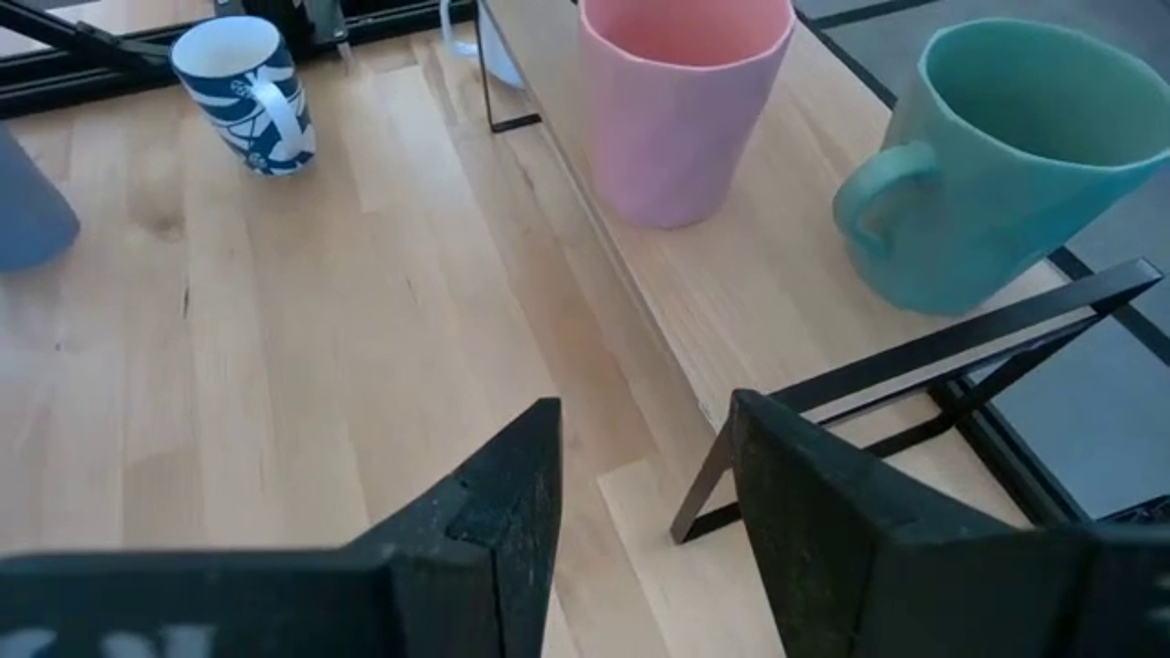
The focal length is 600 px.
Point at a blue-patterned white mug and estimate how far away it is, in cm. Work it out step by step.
Location: (229, 53)
Edges: (210, 121), (293, 66)
Span in the image = √((293 - 210)² + (121 - 66)²) = 100 px
Physical span ≈ 7.8 cm
Distance from the camera = focal length × physical span / span in the image = 600 × 7.8 / 100 = 46.8 cm
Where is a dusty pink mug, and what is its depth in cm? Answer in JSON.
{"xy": [684, 94], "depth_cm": 22.6}
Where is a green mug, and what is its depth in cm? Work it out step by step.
Location: (1030, 130)
Edges: (921, 59), (1061, 242)
Span in the image = √((1061 - 921)² + (242 - 59)²) = 230 px
Physical span ≈ 8.4 cm
Distance from the camera = focal length × physical span / span in the image = 600 × 8.4 / 230 = 21.9 cm
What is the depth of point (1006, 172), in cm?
19.6
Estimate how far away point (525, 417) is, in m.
0.097
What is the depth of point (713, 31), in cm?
26.5
